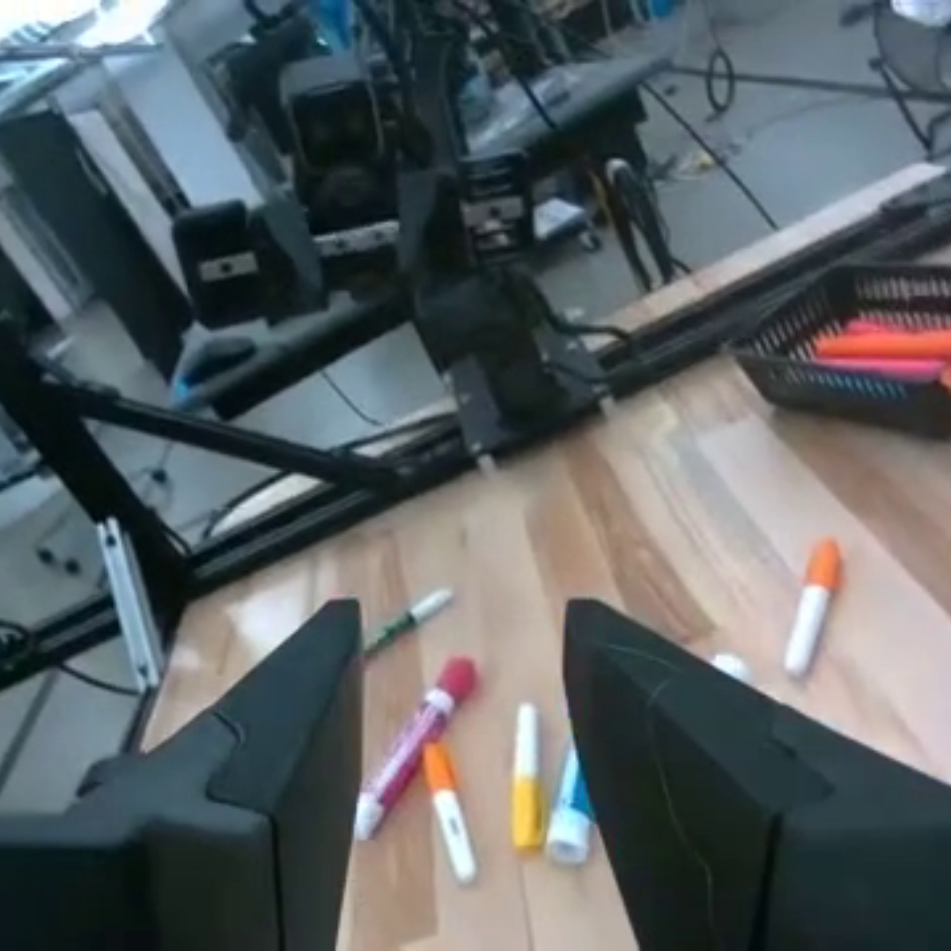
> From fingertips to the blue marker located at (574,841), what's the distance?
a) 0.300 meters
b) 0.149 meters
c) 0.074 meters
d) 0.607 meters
a)
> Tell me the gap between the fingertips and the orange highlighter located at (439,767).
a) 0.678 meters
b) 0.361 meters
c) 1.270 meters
b)
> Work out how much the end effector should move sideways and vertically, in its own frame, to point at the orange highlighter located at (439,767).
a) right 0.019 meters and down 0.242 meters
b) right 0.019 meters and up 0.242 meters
a)
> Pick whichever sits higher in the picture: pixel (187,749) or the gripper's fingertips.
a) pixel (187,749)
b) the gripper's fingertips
b)
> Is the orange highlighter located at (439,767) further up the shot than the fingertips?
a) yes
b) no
b)
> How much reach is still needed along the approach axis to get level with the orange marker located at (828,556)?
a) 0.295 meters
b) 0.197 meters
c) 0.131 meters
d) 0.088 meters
a)
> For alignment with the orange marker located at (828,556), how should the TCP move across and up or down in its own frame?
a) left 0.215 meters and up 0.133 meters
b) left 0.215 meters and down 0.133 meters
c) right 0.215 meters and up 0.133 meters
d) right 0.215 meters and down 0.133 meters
d)
